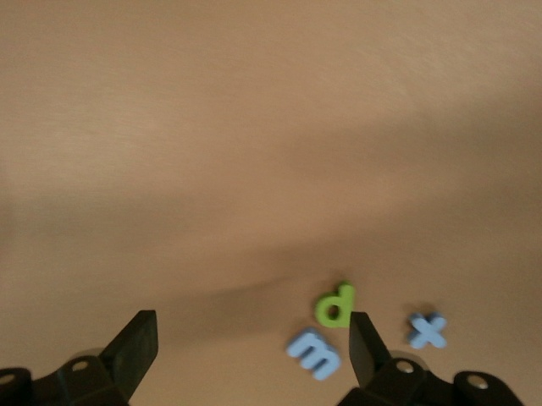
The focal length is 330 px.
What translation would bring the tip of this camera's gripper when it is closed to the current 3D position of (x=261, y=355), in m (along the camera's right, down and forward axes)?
(0.001, 0.048, 0.077)

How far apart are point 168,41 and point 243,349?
213mm

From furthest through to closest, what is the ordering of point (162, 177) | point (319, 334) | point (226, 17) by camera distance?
point (319, 334), point (162, 177), point (226, 17)

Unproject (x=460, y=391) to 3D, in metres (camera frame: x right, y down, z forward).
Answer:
(0.053, 0.053, 0.093)

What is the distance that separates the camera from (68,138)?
208 mm

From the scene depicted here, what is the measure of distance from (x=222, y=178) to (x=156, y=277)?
0.275 feet

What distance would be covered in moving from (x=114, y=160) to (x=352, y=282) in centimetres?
17.9

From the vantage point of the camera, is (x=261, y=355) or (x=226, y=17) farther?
(x=261, y=355)

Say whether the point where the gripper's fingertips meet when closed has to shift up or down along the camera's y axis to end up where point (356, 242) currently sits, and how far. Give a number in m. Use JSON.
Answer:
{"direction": "up", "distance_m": 0.038}

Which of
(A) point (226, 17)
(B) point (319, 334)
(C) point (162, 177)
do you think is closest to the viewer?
(A) point (226, 17)

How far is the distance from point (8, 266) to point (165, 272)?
4.30 inches

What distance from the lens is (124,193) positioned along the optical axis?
8.47 inches

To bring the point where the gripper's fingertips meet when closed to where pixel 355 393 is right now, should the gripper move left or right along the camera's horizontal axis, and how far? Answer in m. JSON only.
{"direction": "right", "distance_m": 0.032}

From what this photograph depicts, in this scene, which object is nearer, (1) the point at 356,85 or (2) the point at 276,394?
(1) the point at 356,85

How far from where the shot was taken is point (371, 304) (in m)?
0.232

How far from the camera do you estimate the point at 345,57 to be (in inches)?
7.76

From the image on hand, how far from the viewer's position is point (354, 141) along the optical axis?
20.8 centimetres

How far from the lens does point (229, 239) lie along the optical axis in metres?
0.222

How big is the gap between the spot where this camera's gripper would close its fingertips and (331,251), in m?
0.083

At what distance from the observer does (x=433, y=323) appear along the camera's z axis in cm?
22.5

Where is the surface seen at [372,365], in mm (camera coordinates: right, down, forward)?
(35, 56, 116)

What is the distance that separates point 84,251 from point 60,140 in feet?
0.246

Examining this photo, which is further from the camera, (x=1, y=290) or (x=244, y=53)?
(x=1, y=290)

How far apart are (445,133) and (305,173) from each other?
9.2 cm

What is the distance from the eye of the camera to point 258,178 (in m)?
0.213

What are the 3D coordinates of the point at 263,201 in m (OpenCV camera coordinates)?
(-0.007, -0.003, 0.216)

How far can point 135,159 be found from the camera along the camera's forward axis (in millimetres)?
210
